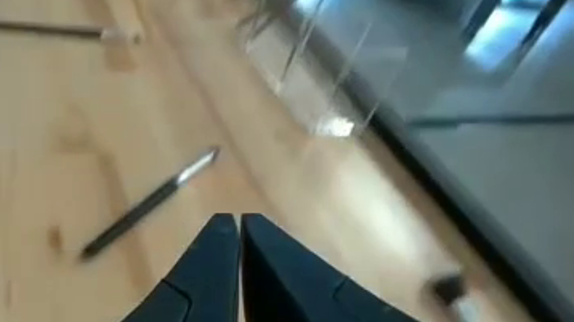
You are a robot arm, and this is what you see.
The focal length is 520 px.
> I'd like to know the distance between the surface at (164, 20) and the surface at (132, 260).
28.8 cm
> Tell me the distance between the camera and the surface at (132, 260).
28.0 cm
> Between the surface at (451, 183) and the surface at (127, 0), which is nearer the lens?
The surface at (451, 183)
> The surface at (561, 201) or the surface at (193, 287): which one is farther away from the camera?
The surface at (561, 201)
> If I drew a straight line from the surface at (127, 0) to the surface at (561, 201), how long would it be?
204.1 cm
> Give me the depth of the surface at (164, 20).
49.2 cm
